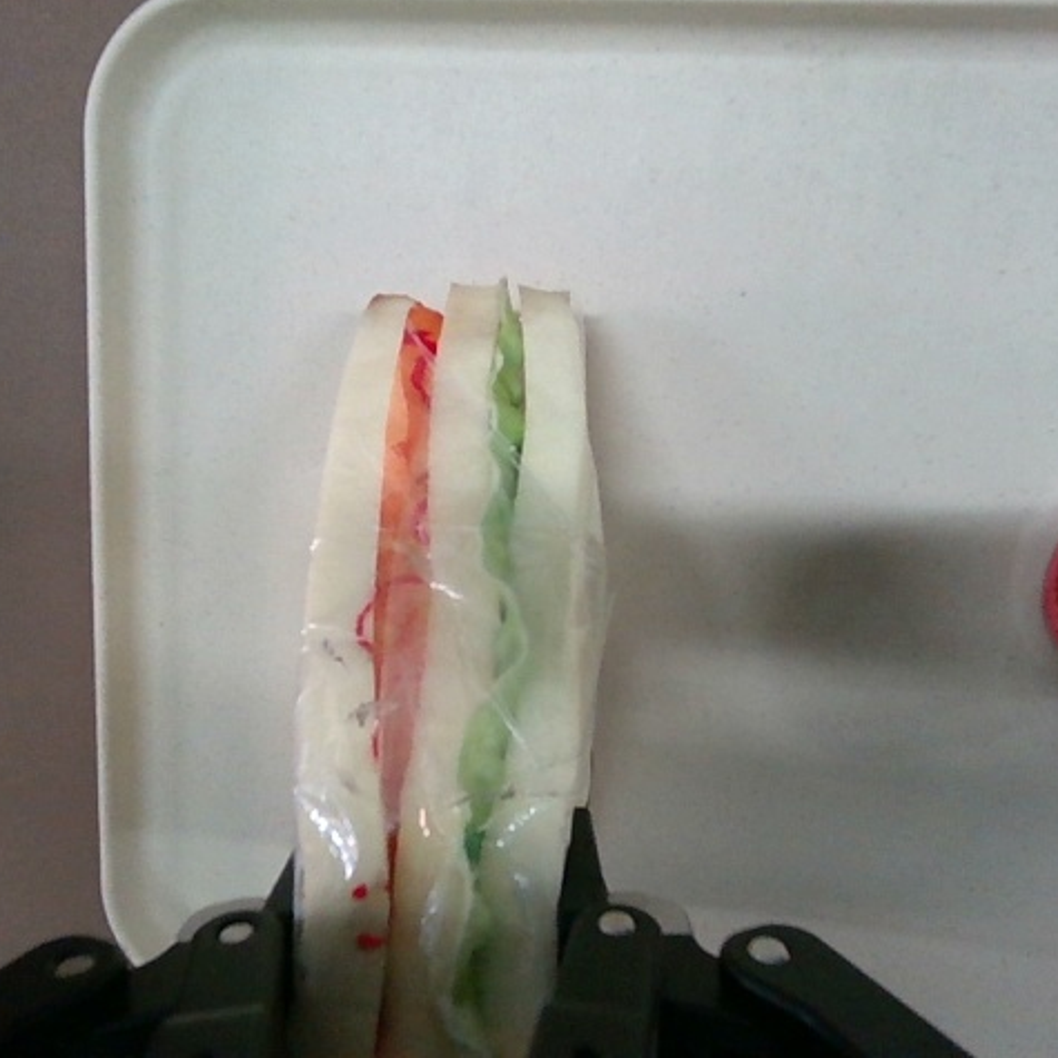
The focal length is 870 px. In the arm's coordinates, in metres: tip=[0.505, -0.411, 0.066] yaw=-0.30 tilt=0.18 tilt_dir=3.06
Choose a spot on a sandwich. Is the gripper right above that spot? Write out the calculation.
Sandwich: at (451, 682)
Spot straight below the gripper: (441, 812)
Offset right in the picture: about 0.010 m
Offset up in the picture: about 0.036 m
Picture right, in the arm's axes = (cos(yaw), sin(yaw)) = (cos(-0.30), sin(-0.30)) = (0.955, -0.296)
Picture up, in the arm's axes = (-sin(yaw), cos(yaw)) = (0.296, 0.955)
Move = offset right * picture right + offset up * picture up = 0.010 * (0.955, -0.296) + 0.036 * (0.296, 0.955) = (0.020, 0.031) m
Target = tip + move = (0.505, -0.411) + (0.020, 0.031) = (0.525, -0.380) m
Length of the move = sqrt(0.020^2 + 0.031^2) = 0.037 m
Lined up (within 0.02 m)? 0.037 >= 0.02, so no
